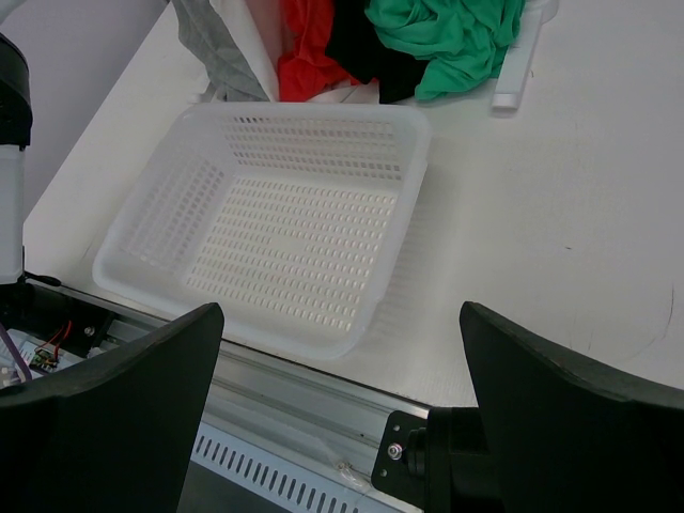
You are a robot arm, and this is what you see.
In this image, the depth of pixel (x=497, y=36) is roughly 485 millimetres.
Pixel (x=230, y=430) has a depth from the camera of 438 millimetres.
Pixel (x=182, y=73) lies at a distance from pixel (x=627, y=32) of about 716 millimetres.
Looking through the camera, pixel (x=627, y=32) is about 490 millimetres away.
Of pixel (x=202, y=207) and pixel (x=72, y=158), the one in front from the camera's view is pixel (x=202, y=207).
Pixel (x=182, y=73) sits 789 millimetres from the camera.
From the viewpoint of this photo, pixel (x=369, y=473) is 377 millimetres away.
